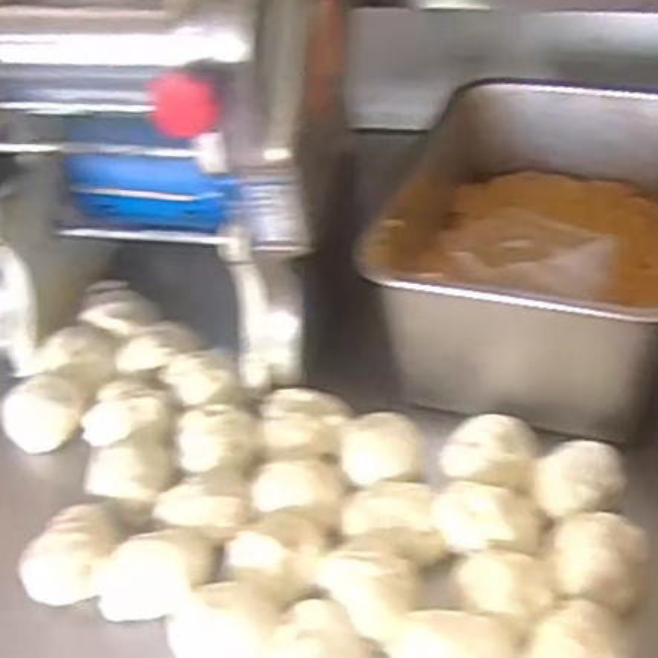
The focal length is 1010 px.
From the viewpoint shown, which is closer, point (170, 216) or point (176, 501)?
point (176, 501)

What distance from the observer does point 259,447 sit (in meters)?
0.802

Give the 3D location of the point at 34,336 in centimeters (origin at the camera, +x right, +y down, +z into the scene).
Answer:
(-26.2, 0.7, 89.4)

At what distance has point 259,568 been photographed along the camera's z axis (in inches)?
27.24

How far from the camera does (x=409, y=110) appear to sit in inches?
49.91

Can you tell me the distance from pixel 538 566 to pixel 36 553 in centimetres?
35.3

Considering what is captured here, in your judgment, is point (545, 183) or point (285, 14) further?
point (545, 183)

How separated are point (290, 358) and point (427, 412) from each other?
0.122 meters

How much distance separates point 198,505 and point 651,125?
55.0 centimetres

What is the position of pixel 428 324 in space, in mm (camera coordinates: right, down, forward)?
(81, -3, 822)

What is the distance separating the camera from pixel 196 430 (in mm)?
800

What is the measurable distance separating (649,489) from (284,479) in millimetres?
321

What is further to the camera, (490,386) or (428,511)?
(490,386)

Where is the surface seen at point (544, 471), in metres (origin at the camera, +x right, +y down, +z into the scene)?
(0.158, 0.105, 0.737)

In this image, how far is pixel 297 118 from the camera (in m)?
0.701

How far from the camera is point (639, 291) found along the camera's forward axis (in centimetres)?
91.9

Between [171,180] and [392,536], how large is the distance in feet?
1.229

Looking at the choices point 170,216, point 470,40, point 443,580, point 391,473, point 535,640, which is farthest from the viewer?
point 470,40

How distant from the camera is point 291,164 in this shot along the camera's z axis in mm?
698

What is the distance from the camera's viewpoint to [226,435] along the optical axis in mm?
799

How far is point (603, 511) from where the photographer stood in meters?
0.716

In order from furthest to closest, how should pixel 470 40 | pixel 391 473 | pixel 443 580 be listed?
pixel 470 40 → pixel 391 473 → pixel 443 580

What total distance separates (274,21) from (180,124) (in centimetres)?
10.1
